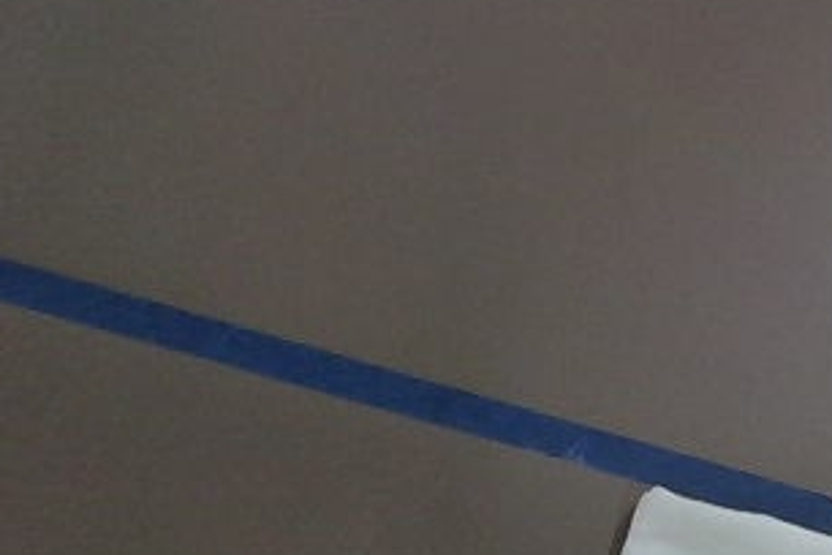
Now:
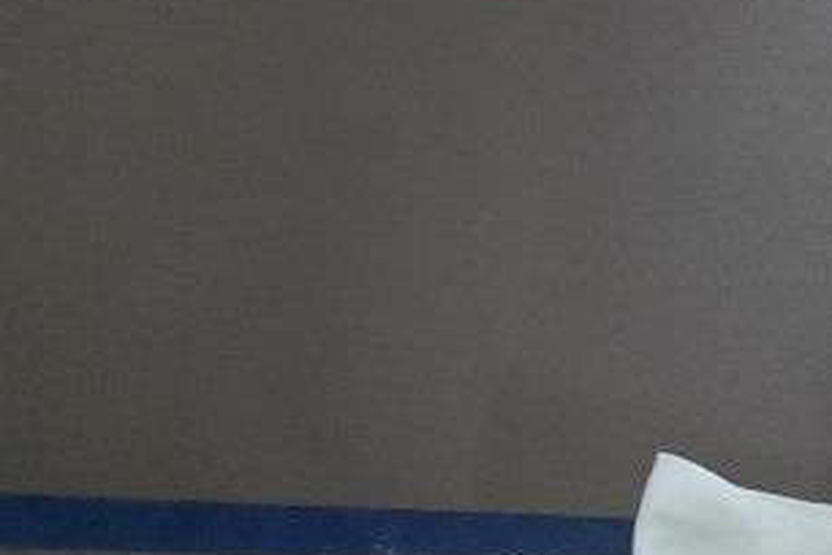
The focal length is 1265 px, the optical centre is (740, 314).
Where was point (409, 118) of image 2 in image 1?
[659, 128]
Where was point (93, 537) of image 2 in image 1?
[364, 393]
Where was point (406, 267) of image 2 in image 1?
[634, 243]
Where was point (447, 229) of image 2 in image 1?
[671, 220]
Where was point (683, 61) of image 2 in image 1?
out of view
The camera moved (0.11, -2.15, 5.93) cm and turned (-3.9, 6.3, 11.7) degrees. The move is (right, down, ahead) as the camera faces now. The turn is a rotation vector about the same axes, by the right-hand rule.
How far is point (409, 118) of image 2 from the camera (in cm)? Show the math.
In image 1: (659, 128)
Lens distortion: small
With the camera's turn undone = (659, 128) rotated by (3.9, -6.3, -11.7) degrees = (471, 71)
Shift in x = 471 - 409 = 62 px
Pixels from centre = 471 - 740 = -269 px
Depth = (focal length * move right - pixels from centre * move ahead) / shift = (1265 * 0.11 - (-269) * 5.93) / 62 = (139.15 - (-1595.17)) / 62 = 1734.32 / 62 = 28.0 cm
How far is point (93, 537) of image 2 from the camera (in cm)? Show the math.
In image 1: (364, 393)
Lens distortion: small
With the camera's turn undone = (364, 393) rotated by (3.9, -6.3, -11.7) degrees = (226, 400)
Shift in y = 400 - 537 = -137 px
Pixels from centre = 400 - 314 = 86 px
Depth = (focal length * move down - pixels from centre * move ahead) / shift = (1265 * (-2.15) - 86 * 5.93) / (-137) = (-2719.75 - 509.98) / (-137) = -3229.73 / (-137) = 23.6 cm
